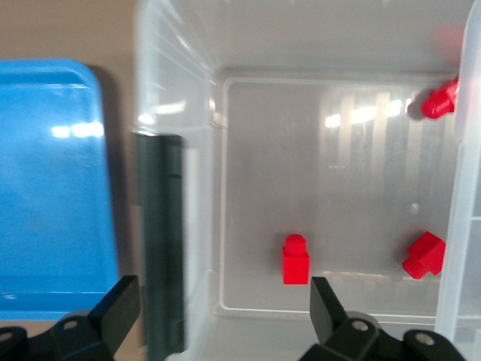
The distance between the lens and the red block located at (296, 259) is 14 inches.
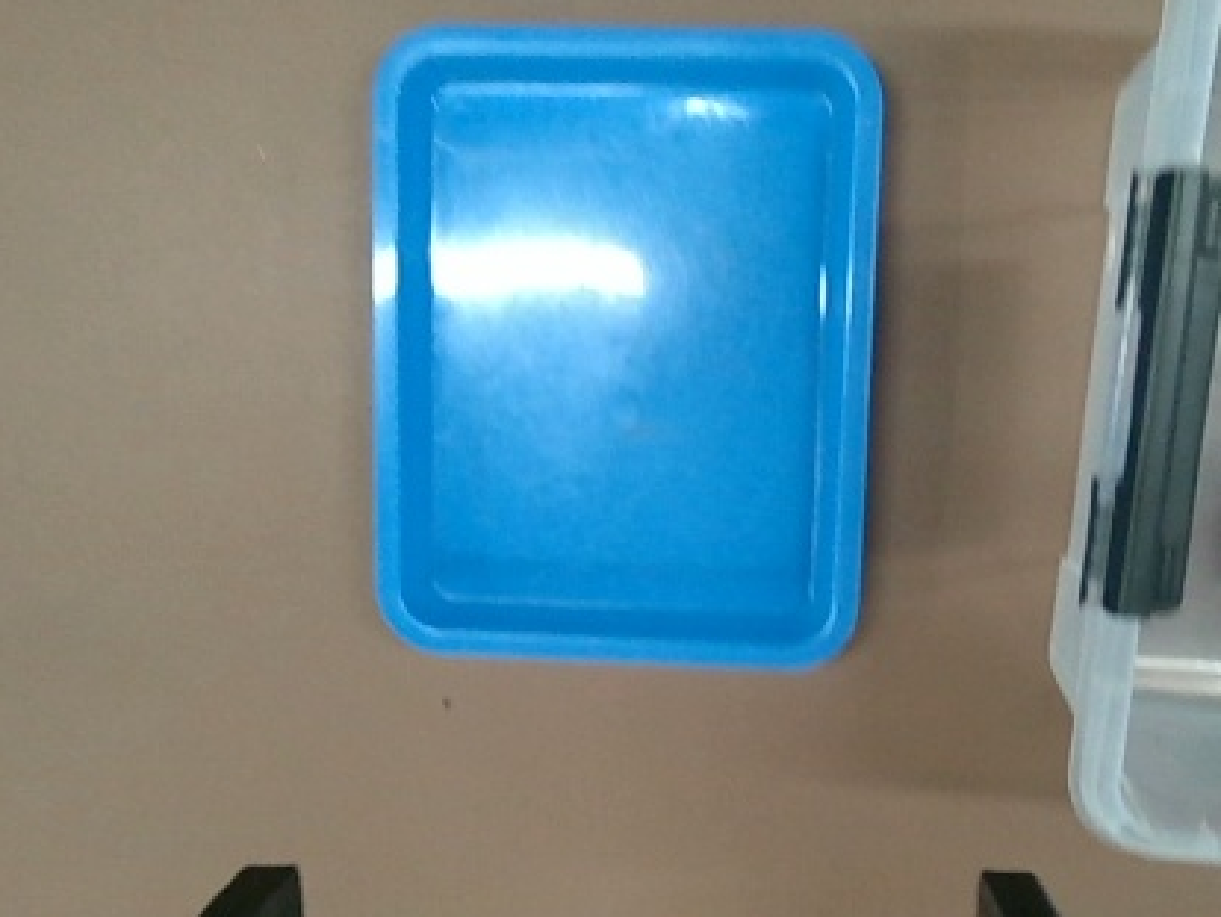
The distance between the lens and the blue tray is 24 inches.
